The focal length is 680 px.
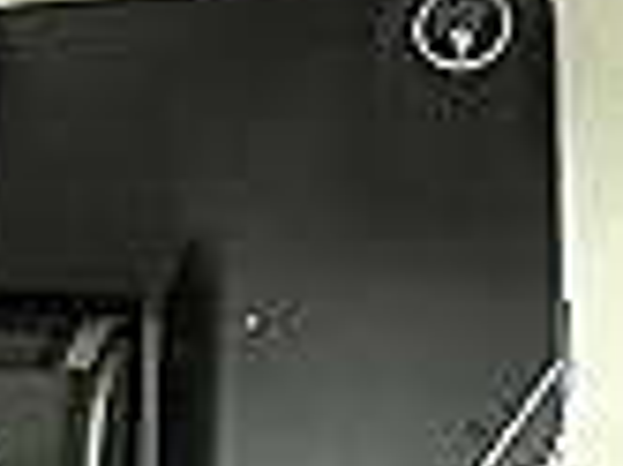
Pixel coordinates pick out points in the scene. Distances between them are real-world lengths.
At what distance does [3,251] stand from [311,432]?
25.5cm

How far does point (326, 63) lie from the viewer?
0.429 metres

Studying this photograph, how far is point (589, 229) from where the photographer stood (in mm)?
669

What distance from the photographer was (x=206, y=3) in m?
0.442

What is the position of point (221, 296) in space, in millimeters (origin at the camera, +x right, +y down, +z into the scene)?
(-55, 39, 407)

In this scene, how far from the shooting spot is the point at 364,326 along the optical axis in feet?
1.327

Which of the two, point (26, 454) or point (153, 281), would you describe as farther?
point (153, 281)

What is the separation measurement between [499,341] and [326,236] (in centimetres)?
11.4

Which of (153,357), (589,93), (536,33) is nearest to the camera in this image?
(153,357)

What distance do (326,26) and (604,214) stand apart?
1.204 ft

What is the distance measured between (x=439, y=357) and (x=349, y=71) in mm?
180

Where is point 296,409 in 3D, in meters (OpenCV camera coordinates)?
(-0.010, 0.102, 0.395)

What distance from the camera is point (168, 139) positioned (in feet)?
1.534

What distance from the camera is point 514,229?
0.409 m

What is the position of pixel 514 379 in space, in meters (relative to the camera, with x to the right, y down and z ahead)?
(0.111, 0.082, 0.398)

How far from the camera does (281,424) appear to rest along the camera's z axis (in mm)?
393

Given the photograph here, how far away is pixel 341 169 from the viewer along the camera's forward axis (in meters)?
0.420

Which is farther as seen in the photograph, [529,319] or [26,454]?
[529,319]

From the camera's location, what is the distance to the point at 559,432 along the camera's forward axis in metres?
0.406

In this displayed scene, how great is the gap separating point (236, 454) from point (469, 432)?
13.1 cm

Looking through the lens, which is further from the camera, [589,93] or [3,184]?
[589,93]

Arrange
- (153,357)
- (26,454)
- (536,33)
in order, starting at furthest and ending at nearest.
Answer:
(536,33) → (153,357) → (26,454)

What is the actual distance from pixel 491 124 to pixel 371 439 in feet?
0.643
